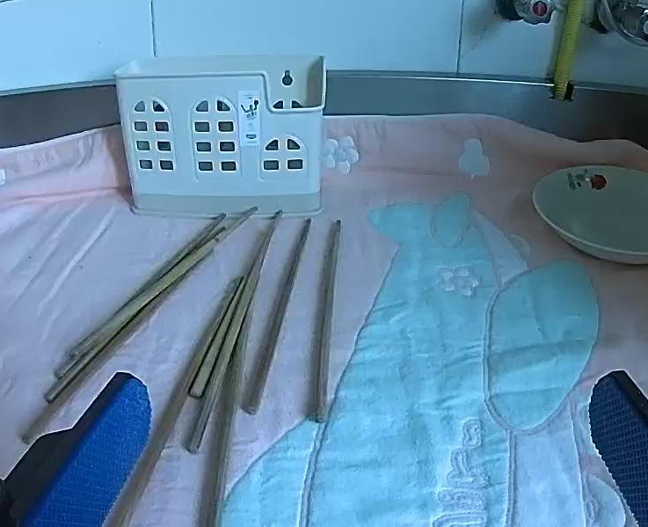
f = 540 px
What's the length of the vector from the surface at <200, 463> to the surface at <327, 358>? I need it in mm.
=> ~111 millimetres.
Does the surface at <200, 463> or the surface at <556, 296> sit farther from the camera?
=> The surface at <556, 296>.
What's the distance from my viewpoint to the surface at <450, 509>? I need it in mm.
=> ~257 millimetres.
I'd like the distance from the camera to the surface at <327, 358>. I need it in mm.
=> ~352 millimetres.
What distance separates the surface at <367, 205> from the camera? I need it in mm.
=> ~538 millimetres.
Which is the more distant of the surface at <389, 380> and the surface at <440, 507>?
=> The surface at <389, 380>.
